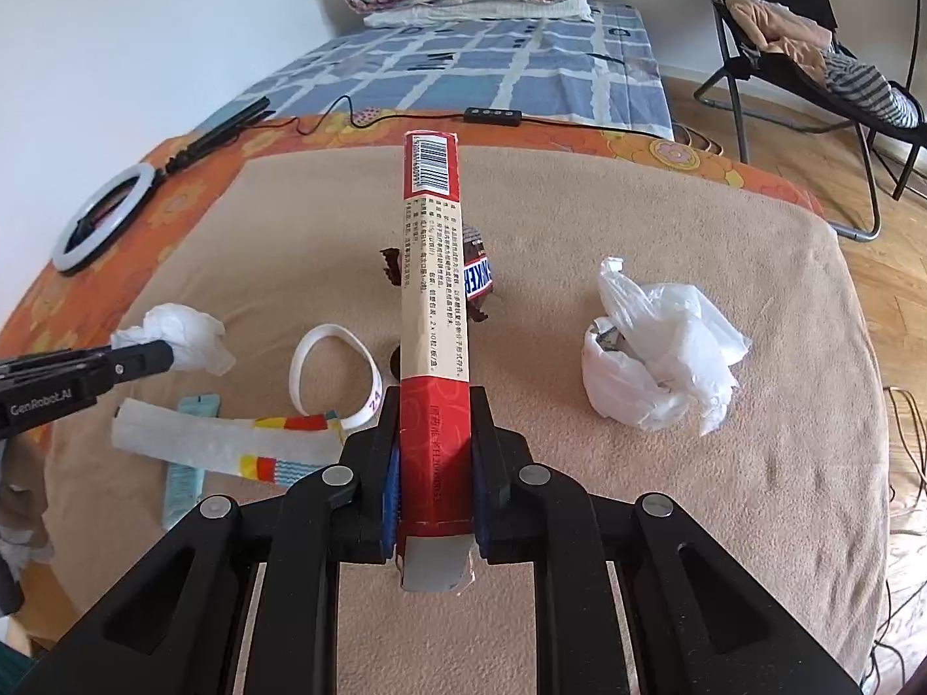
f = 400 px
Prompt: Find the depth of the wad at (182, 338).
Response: 8 inches, roughly.

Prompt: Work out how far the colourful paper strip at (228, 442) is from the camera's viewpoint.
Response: It's about 8 inches away.

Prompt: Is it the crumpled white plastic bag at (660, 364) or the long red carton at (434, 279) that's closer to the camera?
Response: Pretty sure it's the long red carton.

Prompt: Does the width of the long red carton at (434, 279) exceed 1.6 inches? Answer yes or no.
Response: No.

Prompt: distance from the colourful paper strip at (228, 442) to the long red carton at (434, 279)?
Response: Somewhere around 7 inches.

